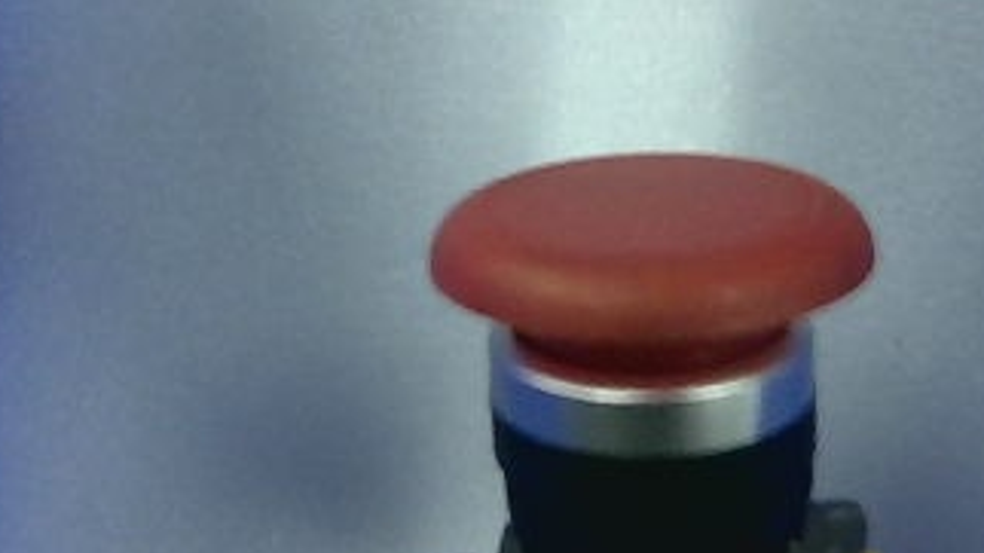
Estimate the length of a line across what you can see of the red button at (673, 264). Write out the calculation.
True size ≈ 4.2 cm
Edges: (432, 252), (865, 275)
Size in pixels = √((865 − 432)² + (275 − 252)²) = 434 px
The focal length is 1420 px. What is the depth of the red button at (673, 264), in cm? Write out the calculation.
Depth = focal length × true size / size in pixels = 1420 × 4.2 / 434 = 13.7 cm
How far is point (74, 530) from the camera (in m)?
0.193
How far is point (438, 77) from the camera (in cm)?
18.6
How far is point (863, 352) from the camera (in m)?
0.191
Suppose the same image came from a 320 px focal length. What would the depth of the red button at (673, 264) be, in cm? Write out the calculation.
Depth = focal length × true size / size in pixels = 320 × 4.2 / 434 = 3.1 cm
